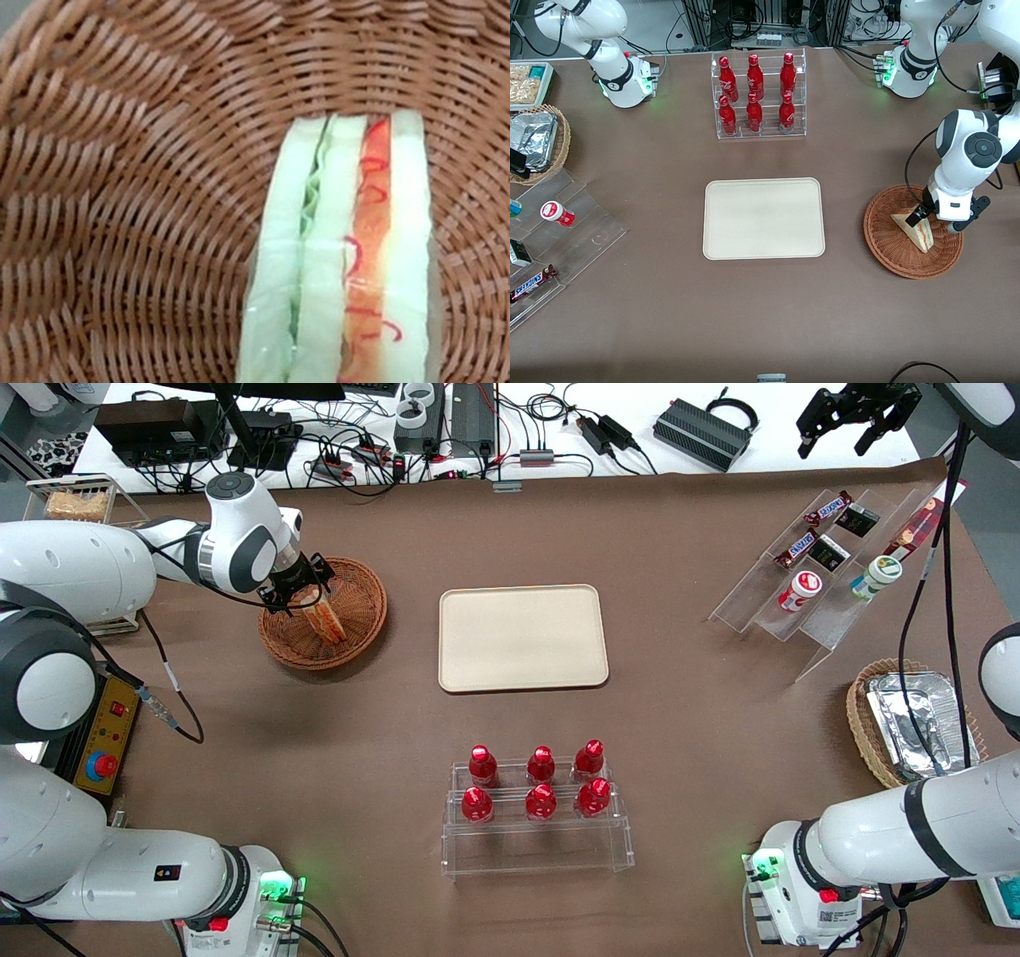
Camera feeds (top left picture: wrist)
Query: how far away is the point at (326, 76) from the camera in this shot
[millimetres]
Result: It's about 248 mm away.
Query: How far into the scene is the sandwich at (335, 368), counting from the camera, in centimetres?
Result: 15.8 cm, roughly.
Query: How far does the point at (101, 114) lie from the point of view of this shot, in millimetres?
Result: About 249 mm.
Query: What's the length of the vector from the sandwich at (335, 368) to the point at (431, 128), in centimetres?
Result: Estimated: 11.6 cm.
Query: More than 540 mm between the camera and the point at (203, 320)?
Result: No
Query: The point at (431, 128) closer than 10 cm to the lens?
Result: No
